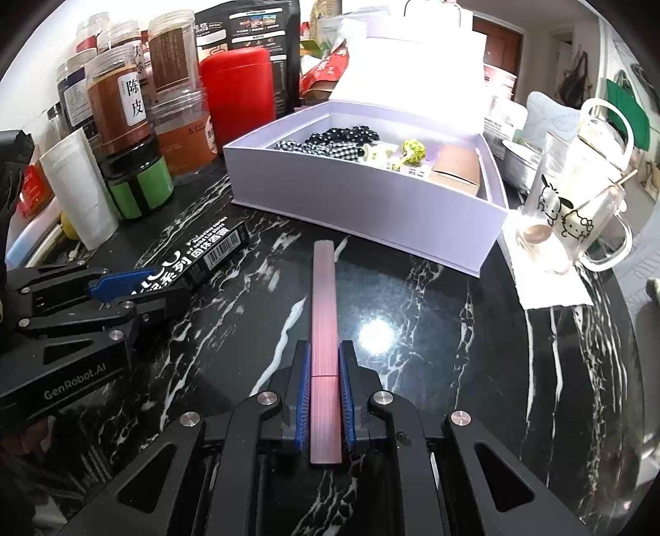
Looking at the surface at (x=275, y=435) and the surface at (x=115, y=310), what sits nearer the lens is the surface at (x=275, y=435).
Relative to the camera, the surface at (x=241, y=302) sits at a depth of 15 cm.
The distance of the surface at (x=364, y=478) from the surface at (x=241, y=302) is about 12 cm.
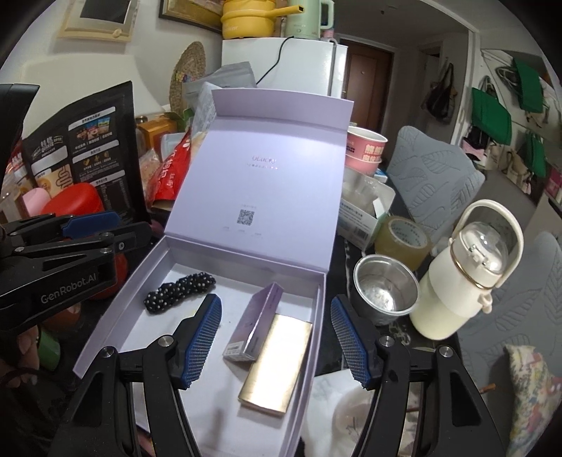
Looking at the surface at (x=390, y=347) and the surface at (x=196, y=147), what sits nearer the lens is the surface at (x=390, y=347).
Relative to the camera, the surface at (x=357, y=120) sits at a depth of 304 cm.
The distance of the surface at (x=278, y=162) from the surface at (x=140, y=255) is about 27 cm.
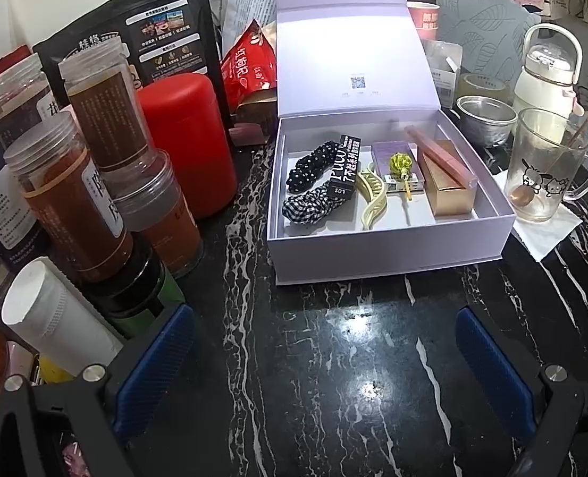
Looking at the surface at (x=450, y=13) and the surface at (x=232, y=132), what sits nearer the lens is the surface at (x=232, y=132).
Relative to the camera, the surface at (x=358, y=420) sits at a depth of 21 cm.
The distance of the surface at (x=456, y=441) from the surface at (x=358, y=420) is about 7 cm.
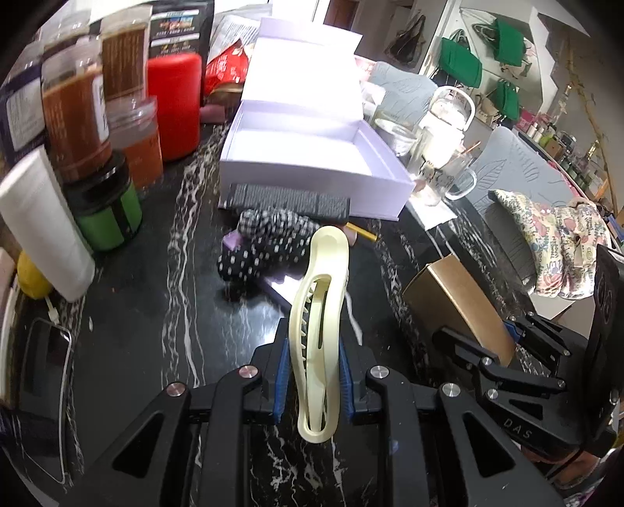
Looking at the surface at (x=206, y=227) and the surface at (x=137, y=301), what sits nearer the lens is the surface at (x=137, y=301).
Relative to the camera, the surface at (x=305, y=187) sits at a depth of 24 cm.
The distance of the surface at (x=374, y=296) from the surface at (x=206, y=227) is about 18 cm.
